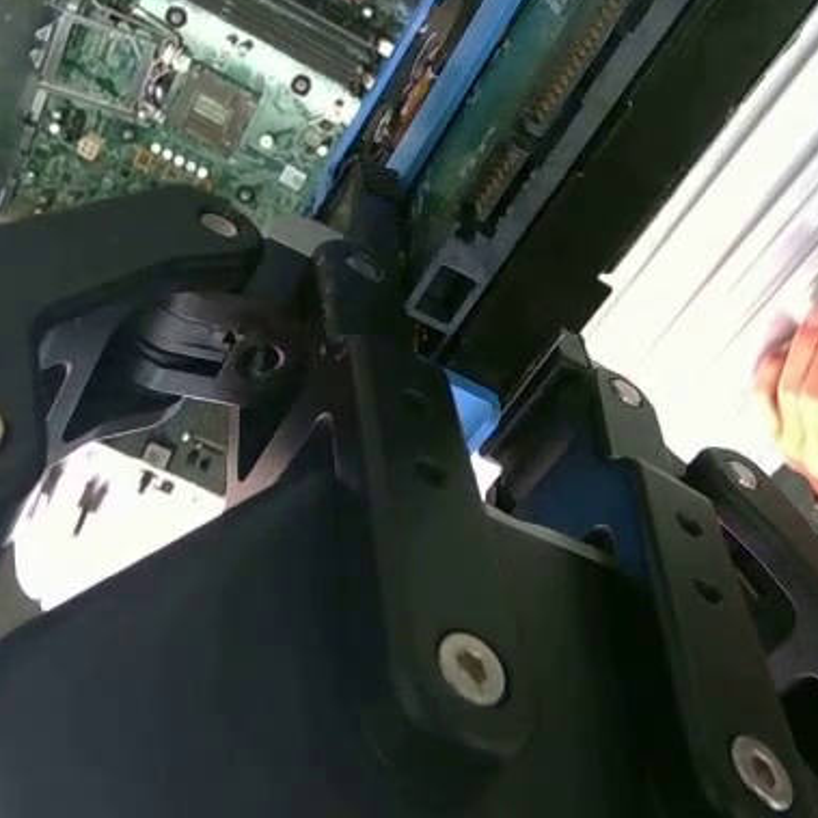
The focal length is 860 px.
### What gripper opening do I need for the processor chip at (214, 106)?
I'd put it at 4 cm.

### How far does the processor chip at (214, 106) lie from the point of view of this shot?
The processor chip at (214, 106) sits about 48 cm away.

